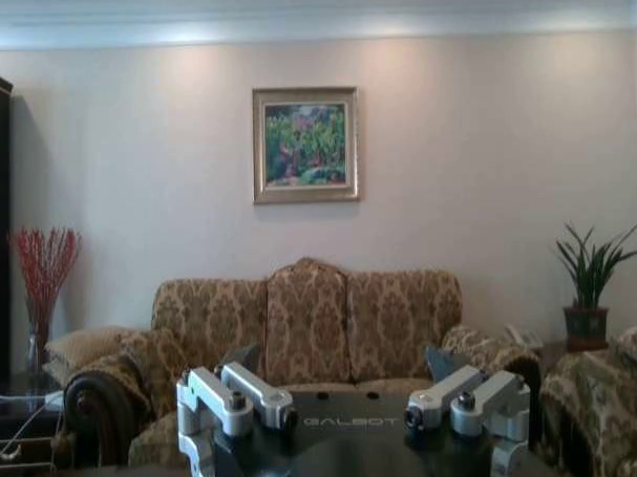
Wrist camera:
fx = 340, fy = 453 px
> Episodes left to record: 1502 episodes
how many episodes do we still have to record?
There are 1502 episodes left to record.
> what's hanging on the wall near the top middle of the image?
It's a framed painting.
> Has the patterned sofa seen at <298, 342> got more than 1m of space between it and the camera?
yes
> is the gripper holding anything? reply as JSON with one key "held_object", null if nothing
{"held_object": null}
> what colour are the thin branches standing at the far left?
Red
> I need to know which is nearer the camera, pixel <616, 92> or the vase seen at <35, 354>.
The nearer to the camera, of pixel <616, 92> and the vase seen at <35, 354>, is the vase seen at <35, 354>.
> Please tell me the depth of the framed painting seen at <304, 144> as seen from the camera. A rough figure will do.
The distance between the lens and the framed painting seen at <304, 144> is 2.7m.
